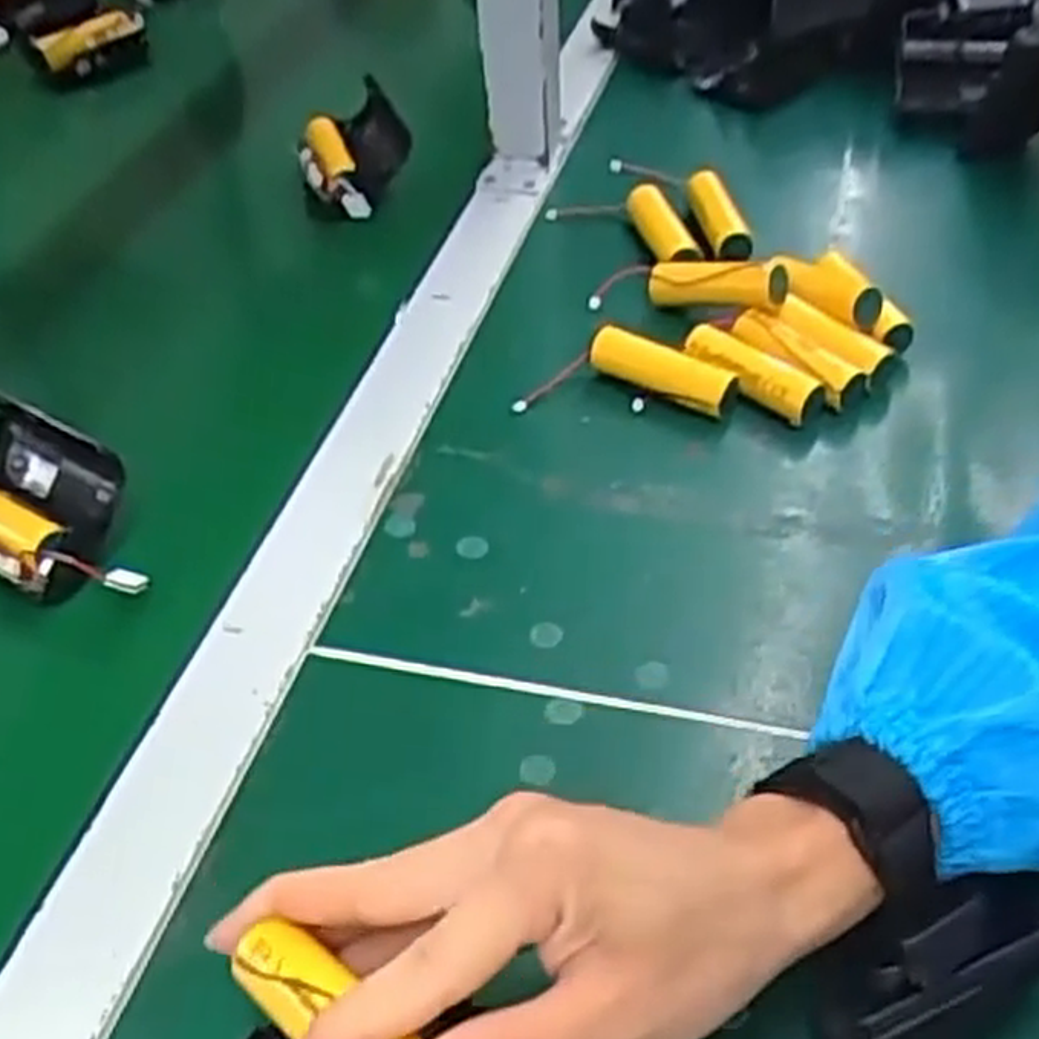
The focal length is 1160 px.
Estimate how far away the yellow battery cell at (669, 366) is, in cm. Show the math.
Edge pixels: (590, 342), (731, 400)
Actual span ≈ 7.3 cm
Span in the image = sqrt((731 - 590)^2 + (400 - 342)^2) = 152 px
Depth = focal length * actual span / span in the image = 1160 * 7.3 / 152 = 55.7 cm
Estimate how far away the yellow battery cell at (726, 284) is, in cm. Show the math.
Edge pixels: (647, 286), (789, 283)
Actual span ≈ 7.2 cm
Span in the image = sqrt((789 - 647)^2 + (286 - 283)^2) = 142 px
Depth = focal length * actual span / span in the image = 1160 * 7.2 / 142 = 58.8 cm
